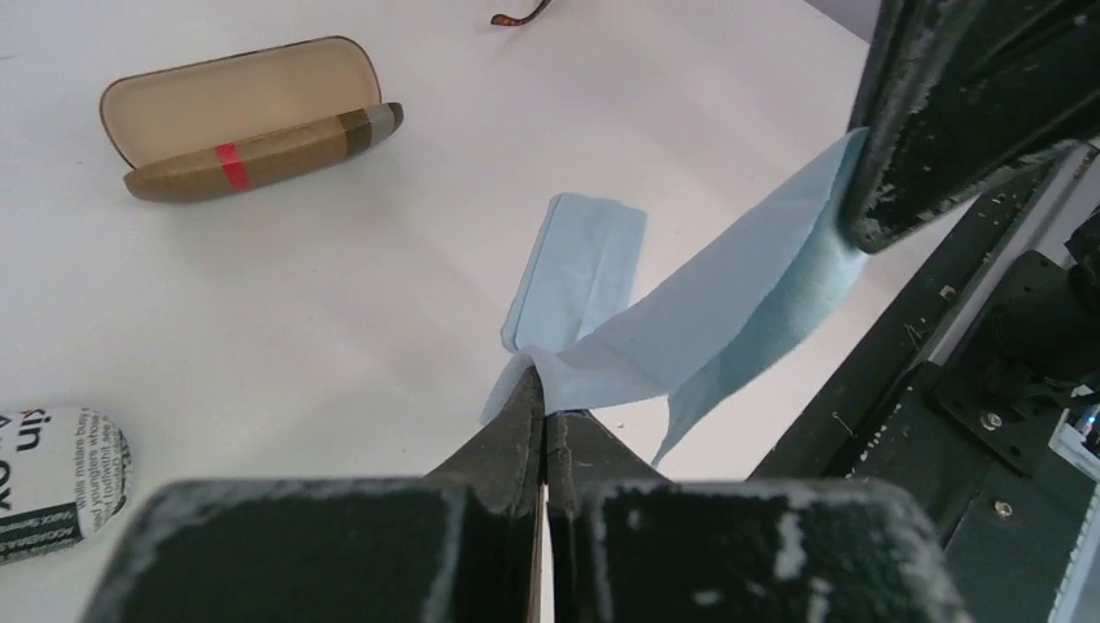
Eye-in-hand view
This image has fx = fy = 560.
I'm about to grab the brown case @ (227, 123). How wide is it? Roughly is fine. Answer in a sentence. Answer: From the image, the width of the brown case @ (227, 123) is estimated at 8 centimetres.
What distance is there between the smaller light blue cloth @ (583, 265) and the brown case @ (227, 123)? Roughly is fine. Answer in a sentence. Answer: The Euclidean distance from the smaller light blue cloth @ (583, 265) to the brown case @ (227, 123) measures 23 centimetres.
Distance of the brown case @ (227, 123) from the lens? Roughly is fine. Answer in a sentence. Answer: The brown case @ (227, 123) sits 33 centimetres from the camera.
